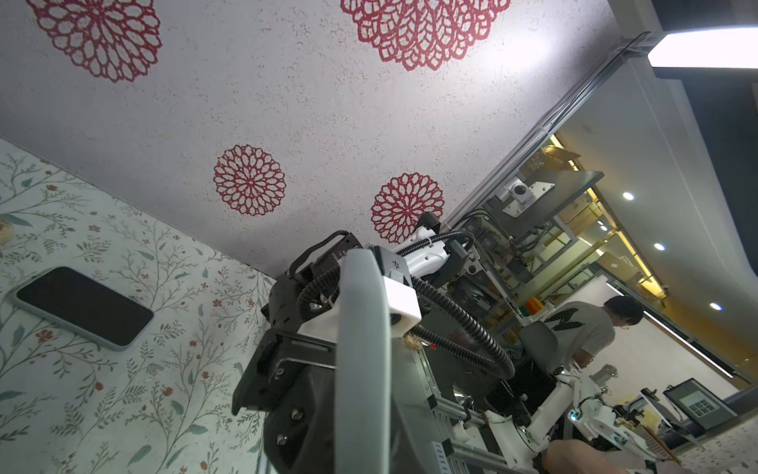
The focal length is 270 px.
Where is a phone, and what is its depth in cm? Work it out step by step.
Pixel: (61, 295)
Endpoints: (70, 330), (94, 280)
Apparent span = √((94 - 70)² + (330 - 280)²) = 55 px
True span ≈ 7.8 cm
Distance from the camera = focal length · true span / apparent span = 270 · 7.8 / 55 = 38.3 cm
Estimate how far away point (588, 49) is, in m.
0.628
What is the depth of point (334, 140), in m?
0.640
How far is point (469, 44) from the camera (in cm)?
59.0
